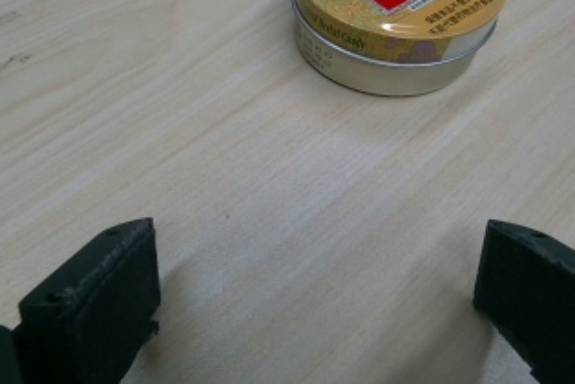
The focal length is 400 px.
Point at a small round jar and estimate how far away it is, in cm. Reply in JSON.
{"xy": [391, 46], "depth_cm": 11.7}
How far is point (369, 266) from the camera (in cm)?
10.7
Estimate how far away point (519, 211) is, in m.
0.115
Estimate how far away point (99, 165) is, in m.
0.122
